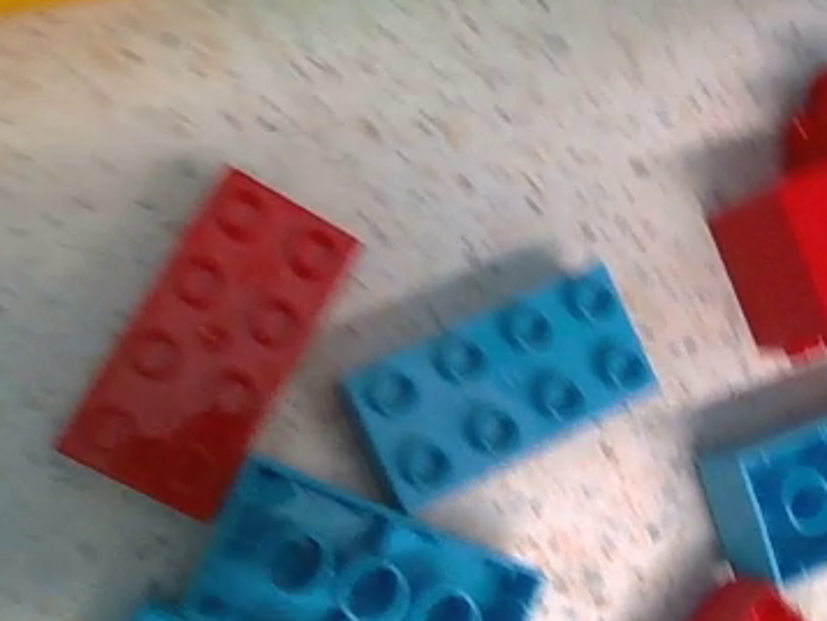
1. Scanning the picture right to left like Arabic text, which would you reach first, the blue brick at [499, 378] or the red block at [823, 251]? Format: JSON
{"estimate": "the red block"}
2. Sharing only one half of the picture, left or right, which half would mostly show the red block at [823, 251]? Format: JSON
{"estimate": "right"}
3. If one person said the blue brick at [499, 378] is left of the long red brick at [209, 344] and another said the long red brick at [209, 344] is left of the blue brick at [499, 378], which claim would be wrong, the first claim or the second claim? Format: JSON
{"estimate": "the first claim"}
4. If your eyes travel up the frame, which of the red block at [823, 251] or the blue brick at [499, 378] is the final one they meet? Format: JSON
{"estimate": "the red block"}
